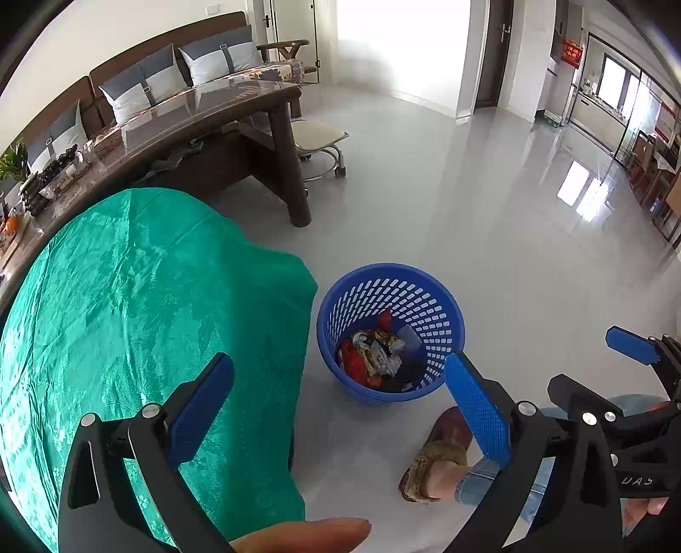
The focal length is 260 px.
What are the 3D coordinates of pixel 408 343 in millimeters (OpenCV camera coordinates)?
(155, 134, 576)

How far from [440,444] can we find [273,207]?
935 mm

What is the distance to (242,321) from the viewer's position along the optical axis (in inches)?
7.86

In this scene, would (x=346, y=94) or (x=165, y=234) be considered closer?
(x=165, y=234)

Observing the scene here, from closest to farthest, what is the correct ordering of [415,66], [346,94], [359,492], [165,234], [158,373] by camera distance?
[158,373]
[165,234]
[359,492]
[415,66]
[346,94]

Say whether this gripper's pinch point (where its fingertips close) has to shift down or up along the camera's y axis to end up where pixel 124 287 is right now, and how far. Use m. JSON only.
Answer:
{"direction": "up", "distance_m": 0.032}

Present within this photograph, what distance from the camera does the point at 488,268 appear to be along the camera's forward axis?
0.795m

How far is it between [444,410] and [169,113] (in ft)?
3.810

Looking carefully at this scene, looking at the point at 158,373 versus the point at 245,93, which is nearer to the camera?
the point at 158,373

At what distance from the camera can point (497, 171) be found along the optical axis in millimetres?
1180

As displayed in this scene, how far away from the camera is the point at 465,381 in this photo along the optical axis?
8.8cm

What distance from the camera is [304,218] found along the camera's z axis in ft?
2.874

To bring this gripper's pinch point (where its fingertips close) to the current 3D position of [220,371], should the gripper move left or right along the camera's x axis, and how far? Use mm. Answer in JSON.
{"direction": "left", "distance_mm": 49}

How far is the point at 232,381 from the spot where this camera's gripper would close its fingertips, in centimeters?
5.6

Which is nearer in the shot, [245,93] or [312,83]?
[245,93]

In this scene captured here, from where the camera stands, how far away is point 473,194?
3.381 feet

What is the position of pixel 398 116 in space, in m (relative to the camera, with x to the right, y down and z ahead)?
(0.411, -1.202, 1.555)

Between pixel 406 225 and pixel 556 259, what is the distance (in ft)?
2.257

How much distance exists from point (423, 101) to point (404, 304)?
6.739 feet

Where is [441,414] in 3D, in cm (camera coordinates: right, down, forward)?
(24.5, 31.5, 54.8)

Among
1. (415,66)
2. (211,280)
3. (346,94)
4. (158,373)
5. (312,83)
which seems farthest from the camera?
(312,83)

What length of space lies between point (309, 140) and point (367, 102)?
1.359 meters

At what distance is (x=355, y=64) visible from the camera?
1874 mm

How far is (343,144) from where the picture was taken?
49.50 inches

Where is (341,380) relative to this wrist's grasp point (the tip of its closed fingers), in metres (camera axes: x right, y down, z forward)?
(0.002, 0.108, 0.243)

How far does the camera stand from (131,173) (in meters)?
0.384

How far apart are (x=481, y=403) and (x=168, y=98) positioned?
206.8 centimetres
